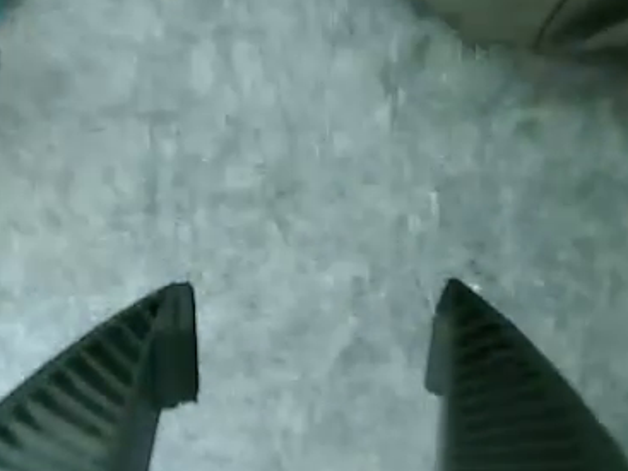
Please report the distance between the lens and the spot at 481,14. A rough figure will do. 23 centimetres.
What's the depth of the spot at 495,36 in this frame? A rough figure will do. 24 centimetres.
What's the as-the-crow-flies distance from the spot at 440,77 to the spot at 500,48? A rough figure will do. 2 centimetres.
